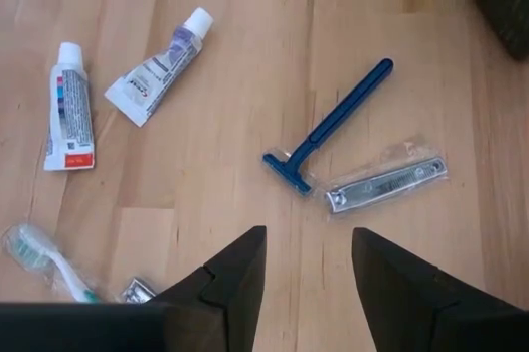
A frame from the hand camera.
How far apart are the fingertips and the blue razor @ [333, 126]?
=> 0.121m
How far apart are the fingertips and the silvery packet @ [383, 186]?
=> 0.110m
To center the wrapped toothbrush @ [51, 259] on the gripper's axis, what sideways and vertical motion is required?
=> 0.175m to the left / 0.074m down
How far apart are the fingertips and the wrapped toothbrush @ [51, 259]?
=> 0.213m
